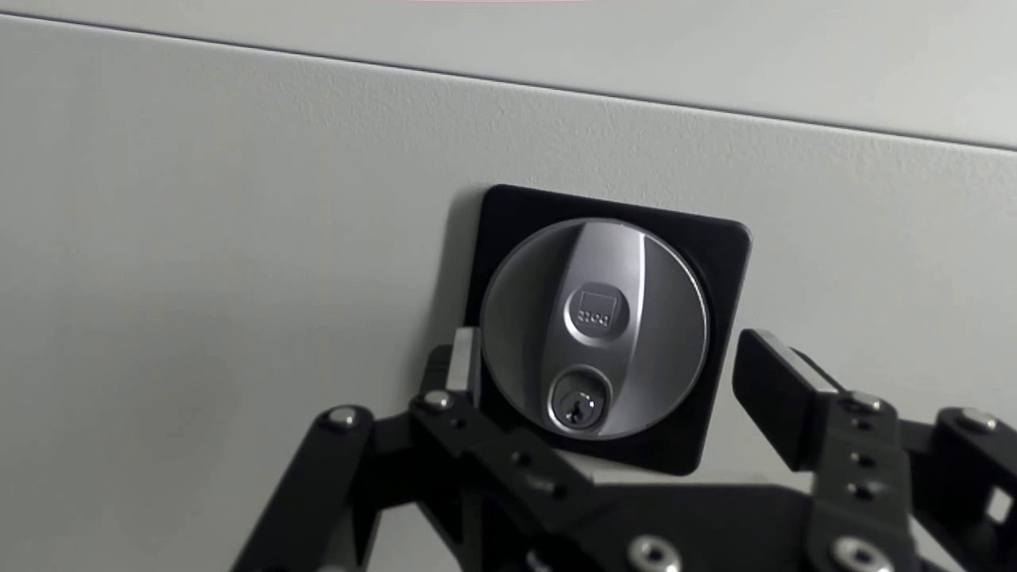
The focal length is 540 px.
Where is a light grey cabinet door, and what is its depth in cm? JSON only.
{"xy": [238, 238], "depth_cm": 20.1}
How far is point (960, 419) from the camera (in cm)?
11.1
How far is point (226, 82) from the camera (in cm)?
19.5
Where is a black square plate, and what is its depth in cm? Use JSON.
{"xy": [719, 238], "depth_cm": 17.2}
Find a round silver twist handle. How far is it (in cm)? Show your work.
Location: (595, 326)
Opposite edges: (595, 218), (595, 439)
Apparent size = 439 − 218 = 221 px
True size ≈ 7.2 cm
Distance from the camera = focal length × true size ÷ apparent size = 540 × 7.2 ÷ 221 = 17.6 cm
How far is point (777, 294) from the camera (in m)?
0.174
